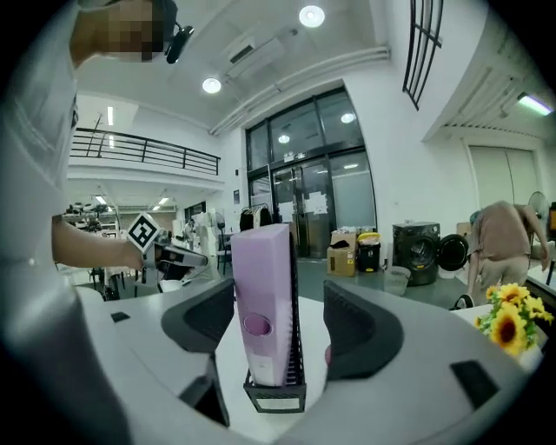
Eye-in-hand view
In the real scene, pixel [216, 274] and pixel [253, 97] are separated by 4.77 m, point to point.
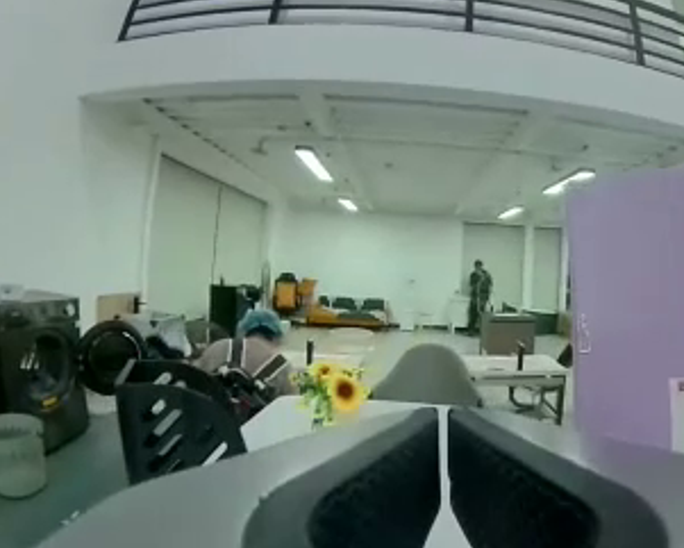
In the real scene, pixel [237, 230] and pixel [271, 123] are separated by 2.59 m, point to point.
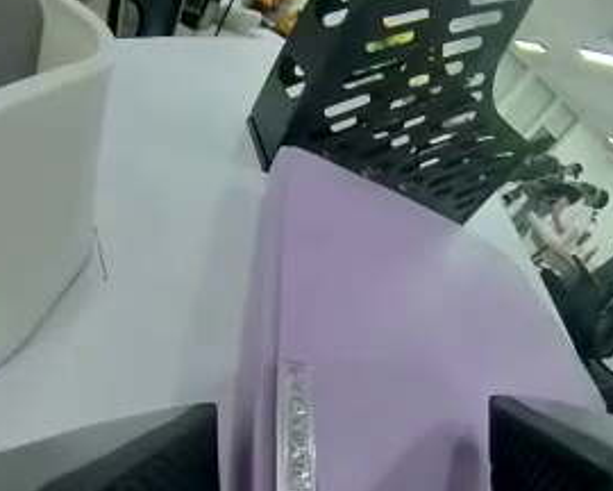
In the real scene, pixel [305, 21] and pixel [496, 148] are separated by 0.21 m, point to point.
